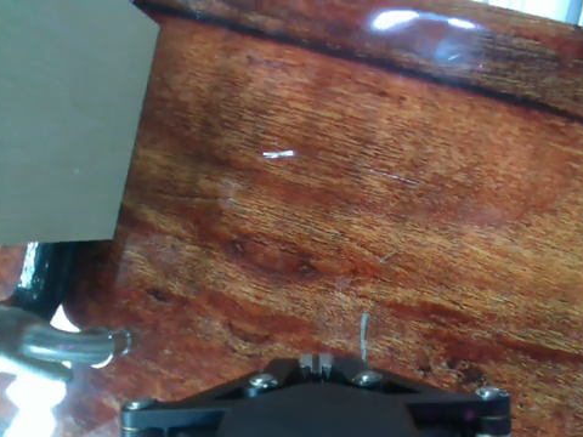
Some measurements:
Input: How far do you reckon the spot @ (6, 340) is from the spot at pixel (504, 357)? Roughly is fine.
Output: 0.30 m.
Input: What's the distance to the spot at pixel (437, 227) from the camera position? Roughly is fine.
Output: 0.38 m.
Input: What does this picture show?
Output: A black gripper is over a shiny, scratched brown wooden surface, with a plain grey panel and a shiny metallic-looking object at the left.
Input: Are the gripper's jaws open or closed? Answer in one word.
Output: Closed
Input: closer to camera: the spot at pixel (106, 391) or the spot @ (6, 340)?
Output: The spot @ (6, 340).
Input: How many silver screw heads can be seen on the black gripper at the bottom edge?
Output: Four
